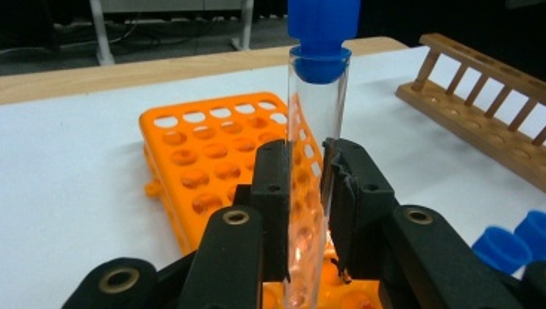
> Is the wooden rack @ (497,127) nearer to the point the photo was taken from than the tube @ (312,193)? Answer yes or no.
No
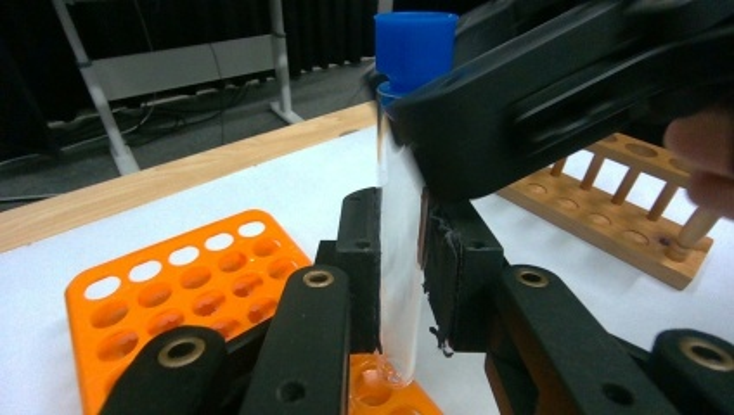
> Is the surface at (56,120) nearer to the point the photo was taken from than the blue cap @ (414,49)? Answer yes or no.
No
